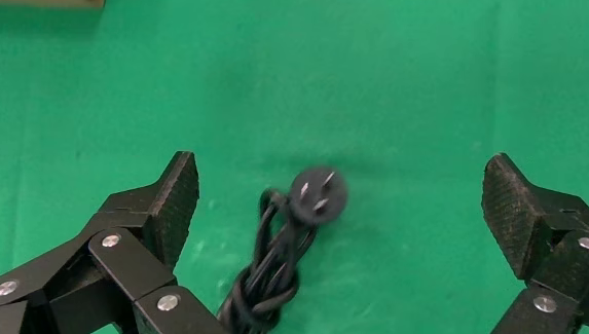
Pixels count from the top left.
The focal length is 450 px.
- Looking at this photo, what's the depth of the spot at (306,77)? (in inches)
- 12.8 in
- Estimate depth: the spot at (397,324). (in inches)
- 12.1 in
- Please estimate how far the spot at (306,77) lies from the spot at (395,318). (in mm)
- 180 mm
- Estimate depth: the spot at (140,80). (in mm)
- 343 mm
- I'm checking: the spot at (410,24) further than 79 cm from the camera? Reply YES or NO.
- NO
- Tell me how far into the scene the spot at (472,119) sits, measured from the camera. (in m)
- 0.307 m
